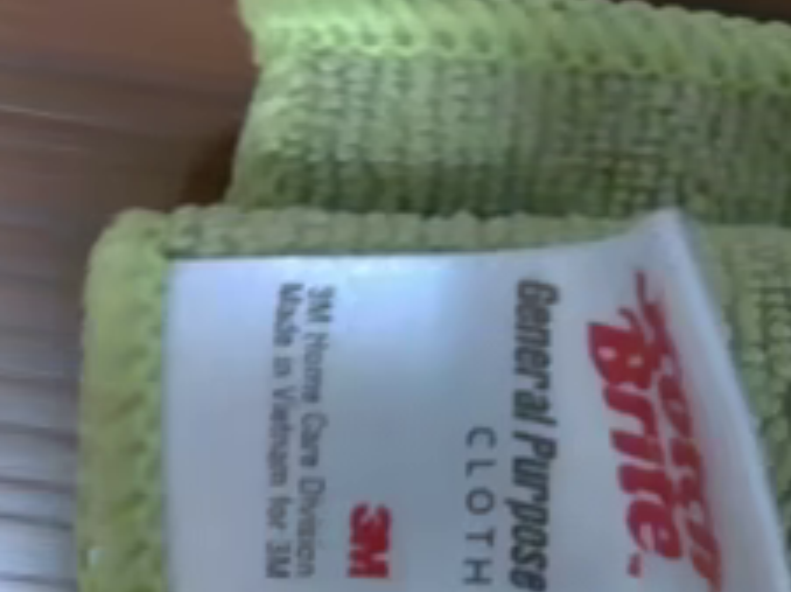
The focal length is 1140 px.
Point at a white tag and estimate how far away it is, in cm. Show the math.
Position in the image: (463, 450)
Endpoints: (166, 437), (754, 437)
Size in pixels = 754 - 166 = 588 px
True size ~ 4.2 cm
Depth = focal length * true size / size in pixels = 1140 * 4.2 / 588 = 8.1 cm
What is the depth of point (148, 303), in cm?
7.9
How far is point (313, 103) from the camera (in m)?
0.081
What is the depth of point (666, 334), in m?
0.081
